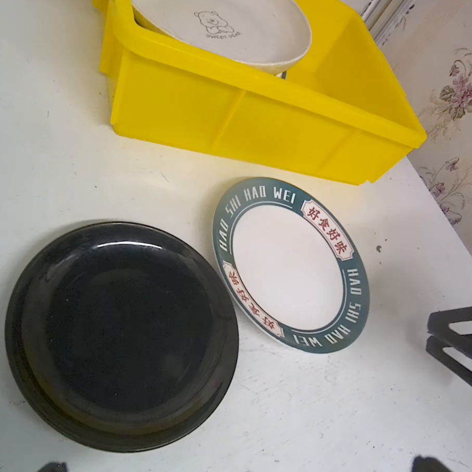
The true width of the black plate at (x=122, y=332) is 14.9cm.
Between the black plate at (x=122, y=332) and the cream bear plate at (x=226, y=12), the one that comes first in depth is the black plate.
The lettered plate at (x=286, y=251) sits 35.7cm from the camera.
